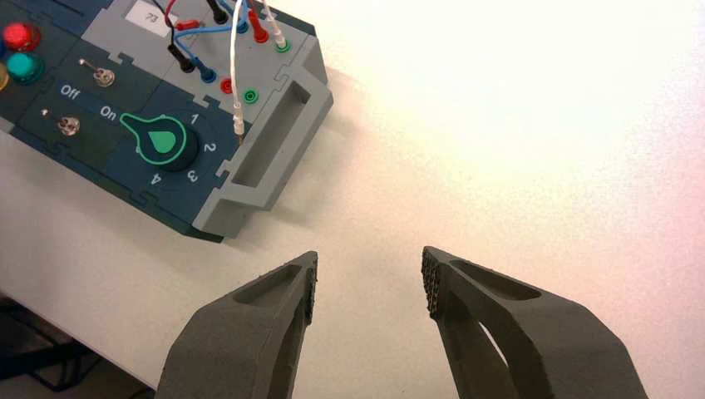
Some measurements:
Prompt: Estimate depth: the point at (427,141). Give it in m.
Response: 0.387 metres

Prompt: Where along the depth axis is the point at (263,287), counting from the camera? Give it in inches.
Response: 3.9 inches

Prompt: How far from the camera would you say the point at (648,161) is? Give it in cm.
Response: 37.0 centimetres

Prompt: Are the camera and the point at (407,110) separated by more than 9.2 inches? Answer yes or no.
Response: Yes

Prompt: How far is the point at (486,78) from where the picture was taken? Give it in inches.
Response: 15.7 inches

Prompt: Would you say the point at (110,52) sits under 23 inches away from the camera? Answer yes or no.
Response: Yes

